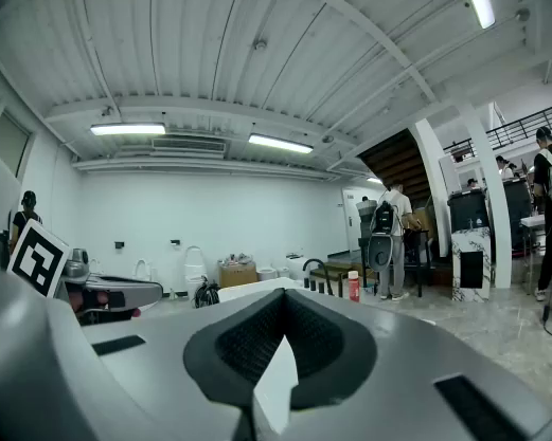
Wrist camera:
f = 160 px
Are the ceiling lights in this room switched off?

No, the ceiling lights are on.

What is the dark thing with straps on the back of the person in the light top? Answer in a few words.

A backpack

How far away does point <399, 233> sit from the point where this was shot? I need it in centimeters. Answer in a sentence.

From the viewpoint of this photo, point <399, 233> is 197 centimetres away.

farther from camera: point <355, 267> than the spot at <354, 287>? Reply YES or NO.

YES

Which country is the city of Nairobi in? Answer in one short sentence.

Nairobi is in Kenya.

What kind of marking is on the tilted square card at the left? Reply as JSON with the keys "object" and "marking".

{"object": "square card", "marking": "black-and-white blocky marker pattern"}

